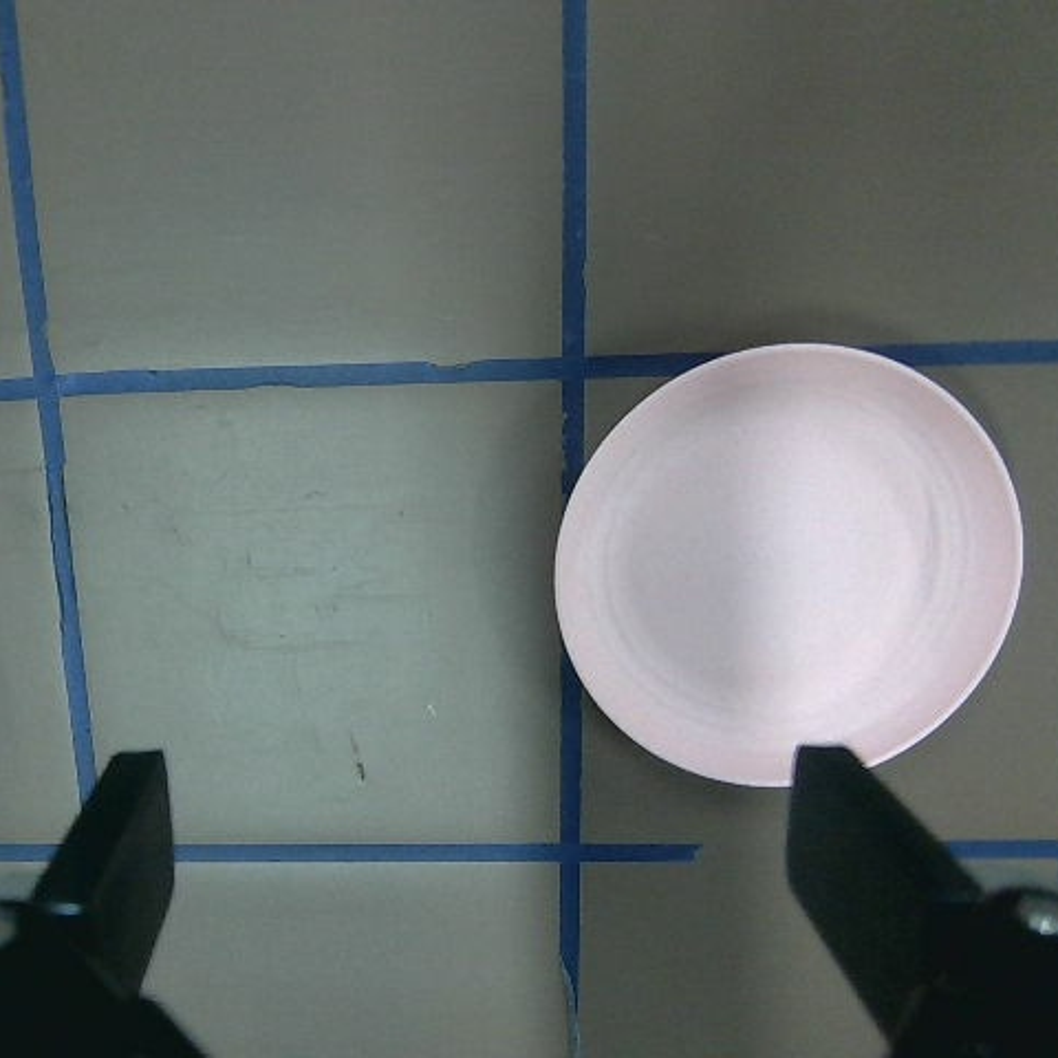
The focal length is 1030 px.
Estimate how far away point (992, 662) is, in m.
0.476
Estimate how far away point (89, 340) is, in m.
0.465
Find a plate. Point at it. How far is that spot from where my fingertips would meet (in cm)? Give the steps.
Where the fingertips would meet: pixel (478, 775), depth ≈ 15.9 cm
Plate: pixel (790, 545), depth ≈ 46.5 cm
Forward = object depth - fingertip depth = 46.5 - 15.9 = 30.6 cm
Right of the fingertips ≈ 16.2 cm
Down from the fingertips ≈ -2.9 cm
Total distance = √(forward² + right² + down²) = √(30.6² + 16.2² + (-2.9)²) = 34.7 cm
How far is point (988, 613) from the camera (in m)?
0.449
